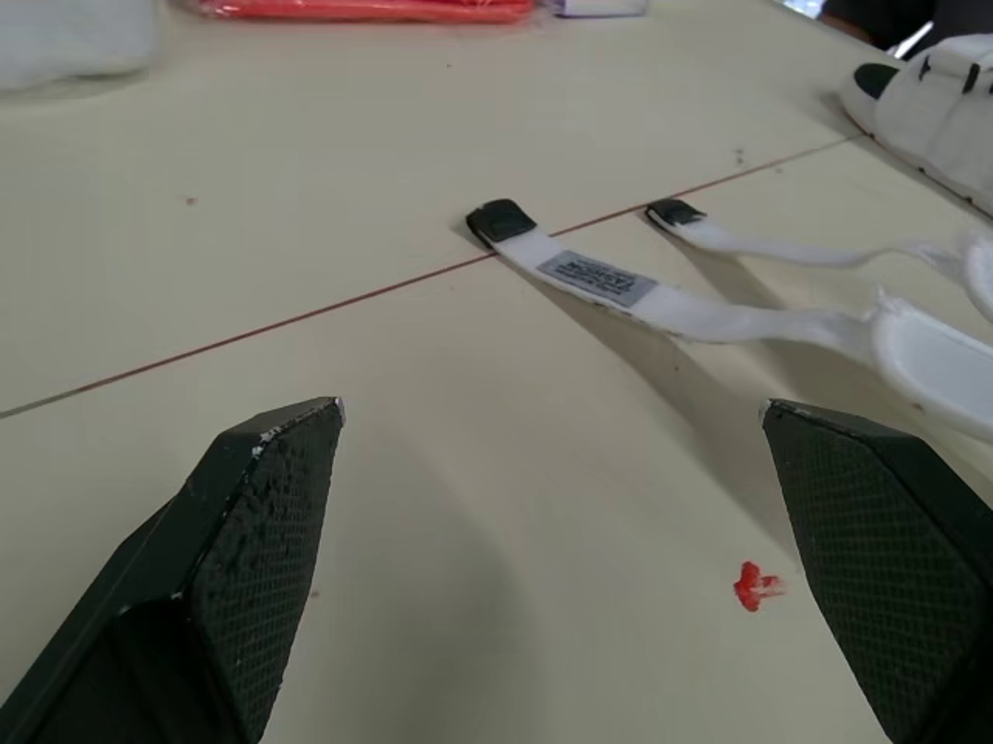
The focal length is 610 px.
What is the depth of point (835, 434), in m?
0.080
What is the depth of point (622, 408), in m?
0.185
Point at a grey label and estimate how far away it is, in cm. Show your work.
Pixel: (605, 279)
Edges: (552, 259), (644, 295)
Size in pixels = √((644 − 552)² + (295 − 259)²) = 99 px
Real size ≈ 3.7 cm
Depth = focal length × real size ÷ size in pixels = 610 × 3.7 ÷ 99 = 22.8 cm
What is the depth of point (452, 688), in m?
0.116
